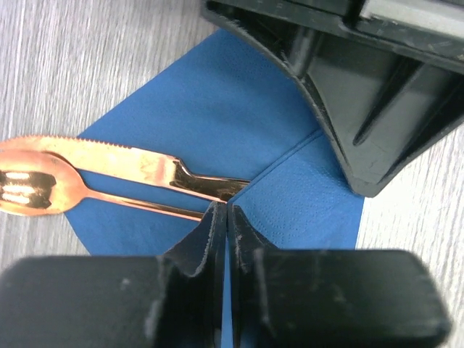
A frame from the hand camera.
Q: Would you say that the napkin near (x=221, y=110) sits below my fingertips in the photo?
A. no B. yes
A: A. no
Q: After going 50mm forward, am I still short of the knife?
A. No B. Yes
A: A. No
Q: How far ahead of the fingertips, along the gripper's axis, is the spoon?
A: 16mm
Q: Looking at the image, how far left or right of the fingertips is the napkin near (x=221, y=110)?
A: left by 3mm
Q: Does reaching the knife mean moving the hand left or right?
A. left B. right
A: A. left
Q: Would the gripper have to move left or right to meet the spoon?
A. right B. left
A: B. left
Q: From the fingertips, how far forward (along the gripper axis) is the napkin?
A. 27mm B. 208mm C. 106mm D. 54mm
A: D. 54mm
